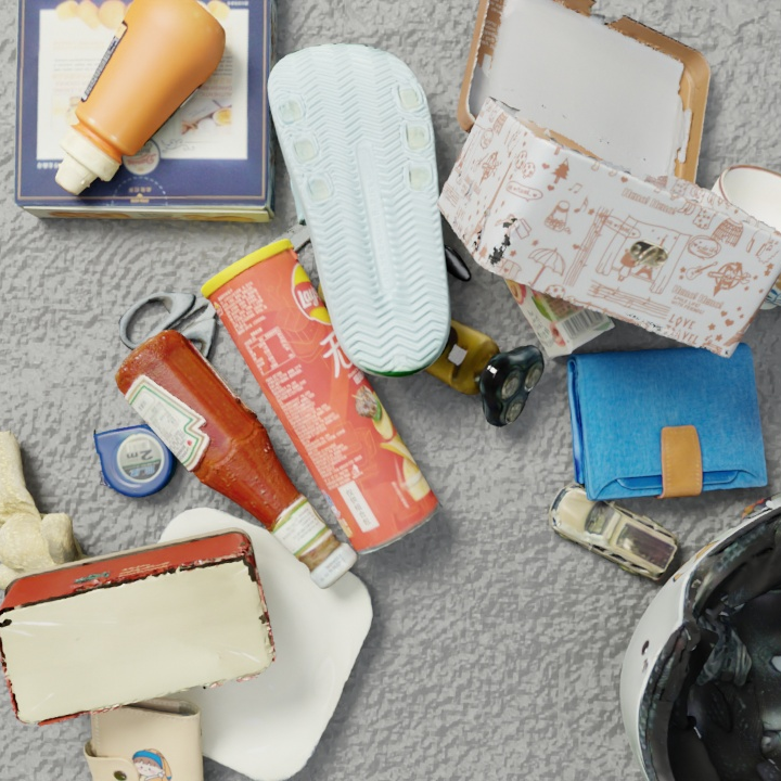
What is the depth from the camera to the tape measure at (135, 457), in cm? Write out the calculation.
Opposite edges: (98, 461), (176, 461)
Actual size parallel to the image plane ≈ 5.6 cm
Size in the image = 176 - 98 = 78 px
Focal length ≈ 1000 px
Distance = focal length * actual size / size in the image = 1000 * 5.6 / 78 = 71.8 cm
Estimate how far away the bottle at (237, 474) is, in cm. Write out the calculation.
Opposite edges: (136, 348), (342, 577)
Actual size parallel to the image plane ≈ 21.1 cm
Size in the image = sqrt((342 - 136)^2 + (577 - 348)^2) = 308 px
Distance = focal length * actual size / size in the image = 1000 * 21.1 / 308 = 68.5 cm
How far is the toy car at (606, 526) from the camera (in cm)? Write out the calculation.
Opposite edges: (552, 501), (673, 562)
Actual size parallel to the image plane ≈ 9.5 cm
Size in the image = sqrt((673 - 552)^2 + (562 - 501)^2) = 136 px
Distance = focal length * actual size / size in the image = 1000 * 9.5 / 136 = 69.9 cm
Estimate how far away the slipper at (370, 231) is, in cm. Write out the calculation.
Opposite edges: (334, 44), (416, 372)
Actual size parallel to the image plane ≈ 23.2 cm
Size in the image = sqrt((416 - 334)^2 + (372 - 44)^2) = 338 px
Distance = focal length * actual size / size in the image = 1000 * 23.2 / 338 = 68.6 cm
